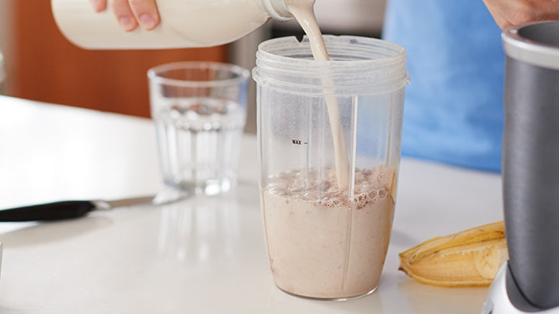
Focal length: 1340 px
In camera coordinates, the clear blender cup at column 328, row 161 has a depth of 90 cm.
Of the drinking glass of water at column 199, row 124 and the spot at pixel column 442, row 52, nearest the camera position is the drinking glass of water at column 199, row 124.
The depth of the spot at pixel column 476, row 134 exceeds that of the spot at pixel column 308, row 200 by 40 cm.
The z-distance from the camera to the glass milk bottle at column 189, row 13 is 100 cm.
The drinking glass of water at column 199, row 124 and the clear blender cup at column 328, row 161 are 26 cm apart.
